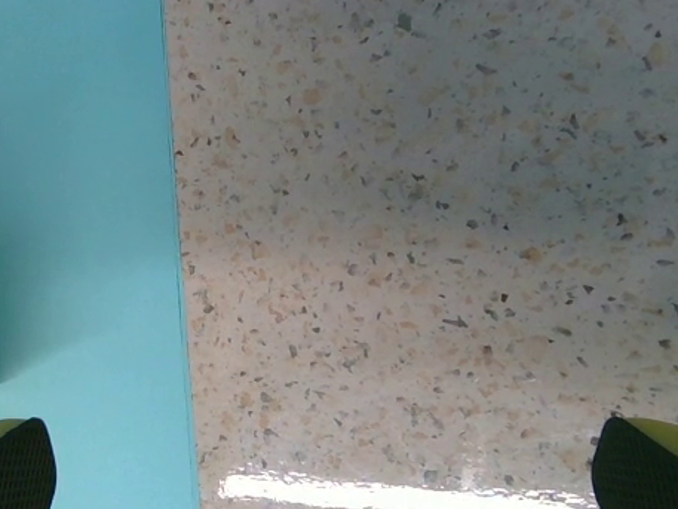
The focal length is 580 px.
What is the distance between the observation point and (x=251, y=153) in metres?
0.146

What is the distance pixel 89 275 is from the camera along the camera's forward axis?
0.169 metres

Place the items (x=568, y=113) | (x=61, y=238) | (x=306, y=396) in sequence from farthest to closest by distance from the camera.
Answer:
(x=61, y=238) > (x=306, y=396) > (x=568, y=113)

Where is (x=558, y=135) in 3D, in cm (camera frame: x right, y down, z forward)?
(4.6, -2.5, 12.1)

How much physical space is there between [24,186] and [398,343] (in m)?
0.123

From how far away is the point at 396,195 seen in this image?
135 millimetres

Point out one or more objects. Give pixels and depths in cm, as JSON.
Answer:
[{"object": "paper", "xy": [45, 212], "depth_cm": 17.2}]

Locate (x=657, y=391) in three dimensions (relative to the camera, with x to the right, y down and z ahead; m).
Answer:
(0.065, 0.028, 0.122)

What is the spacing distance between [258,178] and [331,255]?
2.7 cm

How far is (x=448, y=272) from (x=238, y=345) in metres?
0.059

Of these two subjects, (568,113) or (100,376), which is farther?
(100,376)

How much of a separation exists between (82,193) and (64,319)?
0.040m

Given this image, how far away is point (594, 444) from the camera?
128 mm

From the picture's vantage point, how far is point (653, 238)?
118 millimetres

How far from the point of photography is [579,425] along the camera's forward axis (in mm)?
128

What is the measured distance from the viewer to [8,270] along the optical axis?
18.0 centimetres

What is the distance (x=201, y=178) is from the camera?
0.497 feet

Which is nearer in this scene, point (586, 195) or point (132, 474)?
point (586, 195)
